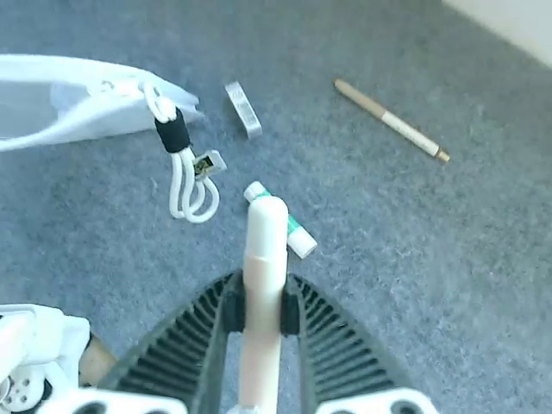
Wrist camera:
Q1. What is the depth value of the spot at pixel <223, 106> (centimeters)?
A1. 40.7 cm

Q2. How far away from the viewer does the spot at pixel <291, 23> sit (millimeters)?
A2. 448 mm

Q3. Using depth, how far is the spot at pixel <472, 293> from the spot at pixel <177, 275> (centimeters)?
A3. 25.7 cm

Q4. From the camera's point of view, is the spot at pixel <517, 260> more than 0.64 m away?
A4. no

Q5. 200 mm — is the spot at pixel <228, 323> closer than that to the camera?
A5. yes

